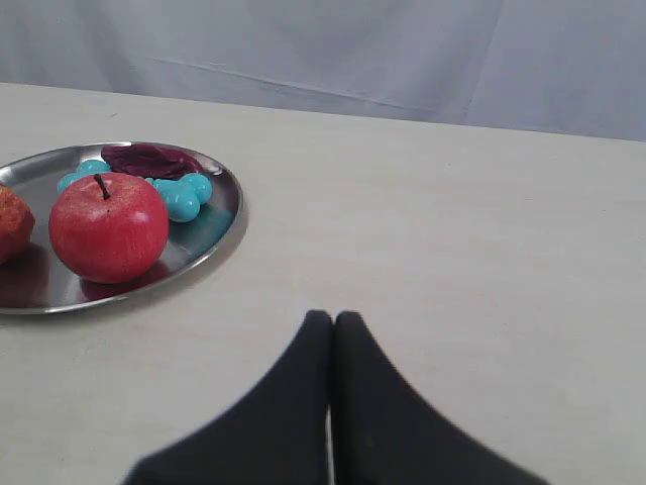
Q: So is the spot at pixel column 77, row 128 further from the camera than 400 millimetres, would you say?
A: Yes.
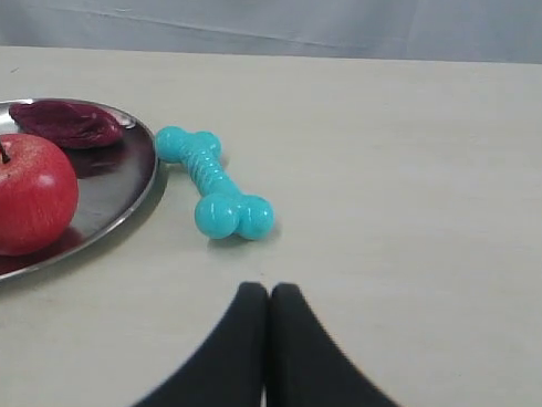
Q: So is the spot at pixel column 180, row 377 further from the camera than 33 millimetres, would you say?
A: Yes.
